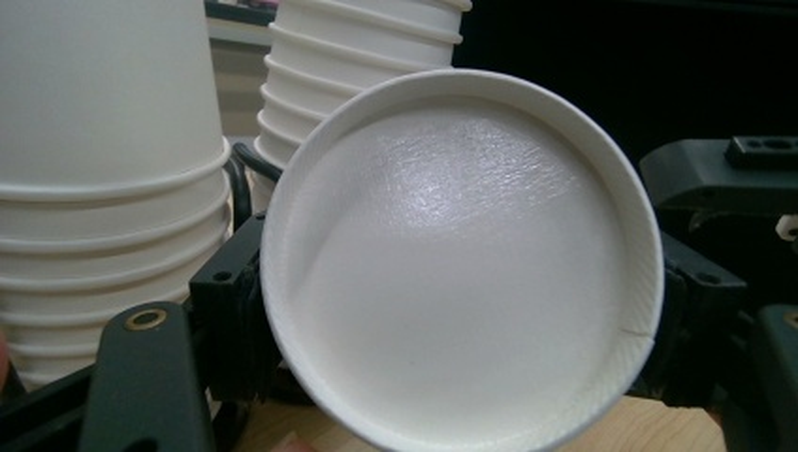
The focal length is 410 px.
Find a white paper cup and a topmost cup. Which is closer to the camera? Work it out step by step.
White paper cup: pixel (334, 61), depth ≈ 15.9 cm
Topmost cup: pixel (111, 125), depth ≈ 10.9 cm
Comparison: 10.9 < 15.9
Closer: topmost cup
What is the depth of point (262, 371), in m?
0.080
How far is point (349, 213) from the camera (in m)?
0.082
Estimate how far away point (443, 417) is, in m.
0.075
